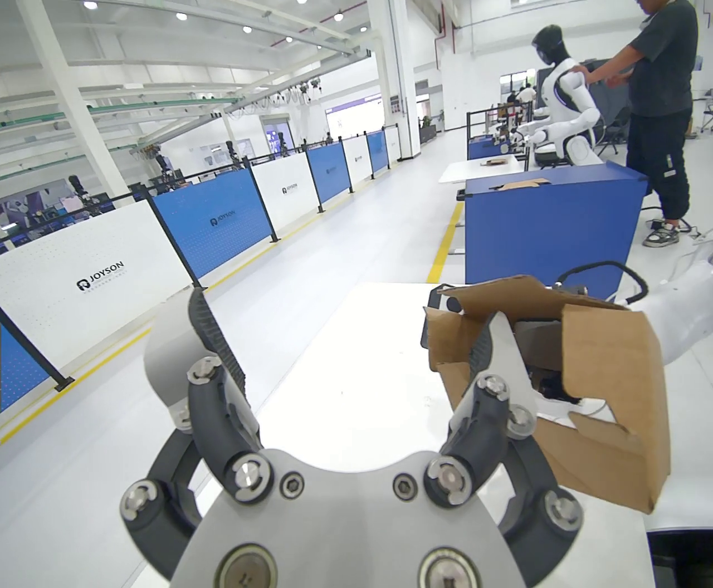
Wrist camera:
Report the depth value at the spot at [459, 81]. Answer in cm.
That's 634.5 cm.
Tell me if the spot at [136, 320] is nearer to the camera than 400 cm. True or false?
true
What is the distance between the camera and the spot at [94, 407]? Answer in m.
Maybe 1.664 m.
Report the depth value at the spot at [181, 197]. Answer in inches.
Close to 106.4 in.
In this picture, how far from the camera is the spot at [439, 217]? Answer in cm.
Maybe 328.2 cm.
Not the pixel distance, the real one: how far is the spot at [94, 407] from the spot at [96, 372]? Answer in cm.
Roughly 49.2 cm.
